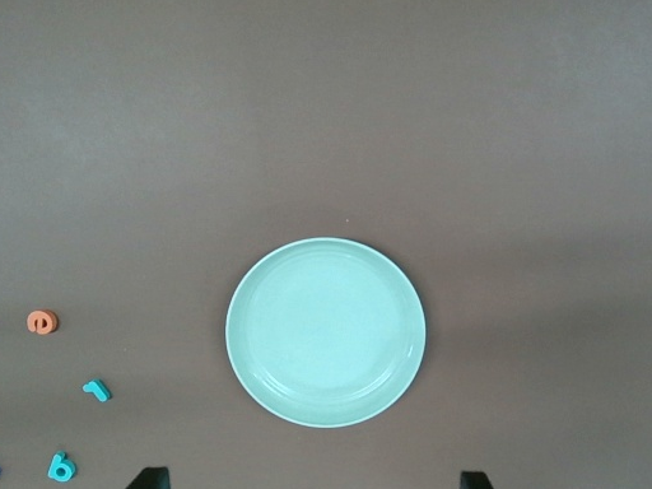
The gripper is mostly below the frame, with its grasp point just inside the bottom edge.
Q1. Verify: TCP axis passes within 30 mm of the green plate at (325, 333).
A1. yep

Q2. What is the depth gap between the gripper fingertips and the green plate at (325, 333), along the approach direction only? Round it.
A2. about 14 in

